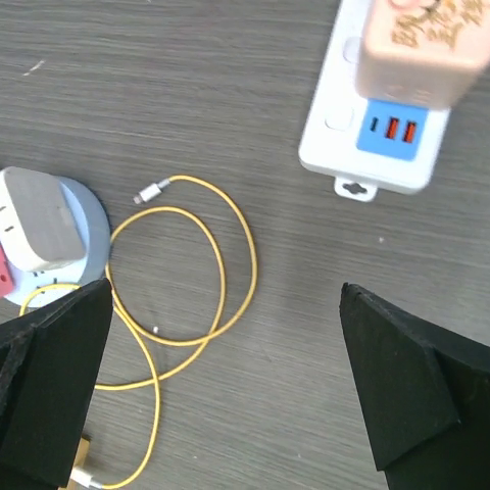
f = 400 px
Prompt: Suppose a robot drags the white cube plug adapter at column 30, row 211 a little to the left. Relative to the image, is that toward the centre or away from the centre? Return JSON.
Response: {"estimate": "away from the centre"}

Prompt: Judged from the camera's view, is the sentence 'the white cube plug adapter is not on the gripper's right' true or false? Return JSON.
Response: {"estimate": "true"}

